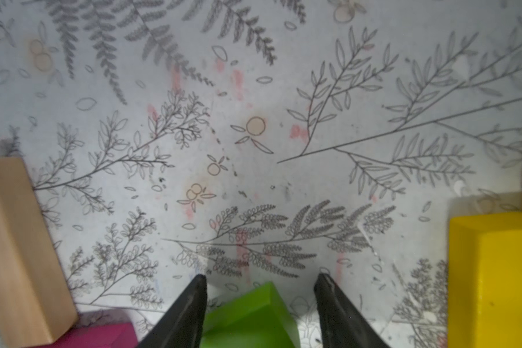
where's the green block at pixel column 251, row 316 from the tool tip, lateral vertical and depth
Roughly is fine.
Left: 0 centimeters / down: 0 centimeters / back: 1 centimeter.
